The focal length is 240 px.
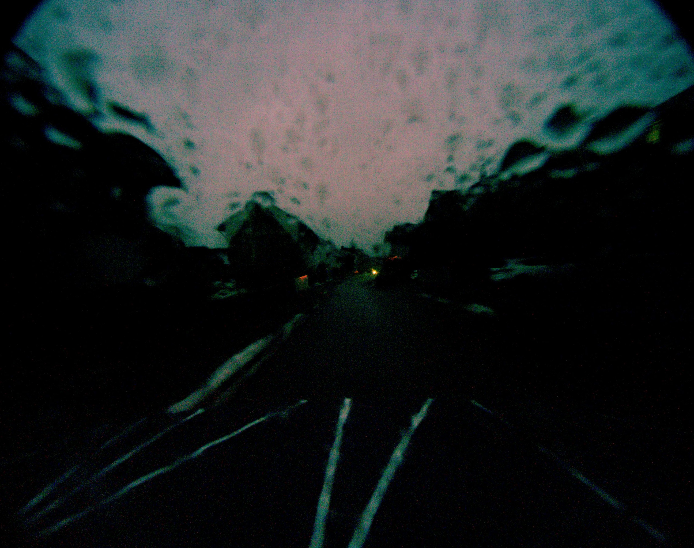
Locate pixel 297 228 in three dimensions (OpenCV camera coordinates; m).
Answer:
(-5.93, -5.68, 28.58)

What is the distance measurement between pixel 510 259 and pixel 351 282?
79.9ft

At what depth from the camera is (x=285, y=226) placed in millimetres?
28521

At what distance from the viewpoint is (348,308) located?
11.6m

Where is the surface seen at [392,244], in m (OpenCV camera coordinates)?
(11.14, -8.09, 61.38)

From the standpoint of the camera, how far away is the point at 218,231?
28.6 metres

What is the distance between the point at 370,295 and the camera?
57.5ft

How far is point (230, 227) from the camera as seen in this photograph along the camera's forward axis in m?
28.4

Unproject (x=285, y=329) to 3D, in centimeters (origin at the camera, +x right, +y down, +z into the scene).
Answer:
(-183, 153, 706)

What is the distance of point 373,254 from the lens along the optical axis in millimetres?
45804

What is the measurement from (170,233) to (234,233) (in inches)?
809

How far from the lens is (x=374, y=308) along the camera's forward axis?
11.4 metres

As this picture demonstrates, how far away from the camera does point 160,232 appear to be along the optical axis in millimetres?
9088

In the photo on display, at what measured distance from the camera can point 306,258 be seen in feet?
109

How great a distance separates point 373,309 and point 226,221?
2425 cm
